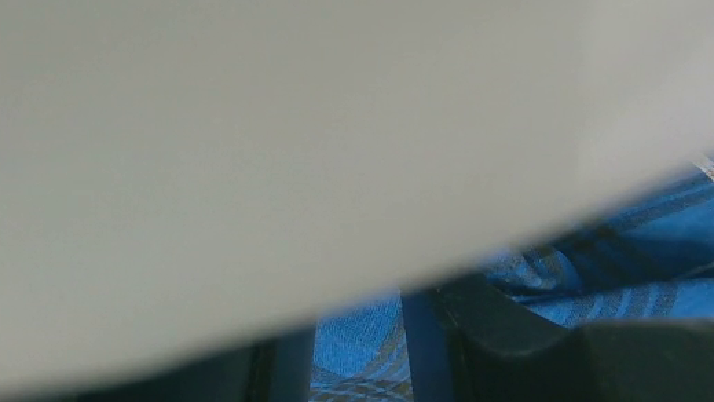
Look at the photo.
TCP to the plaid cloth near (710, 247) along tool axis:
17 millimeters.
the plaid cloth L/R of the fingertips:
Right.
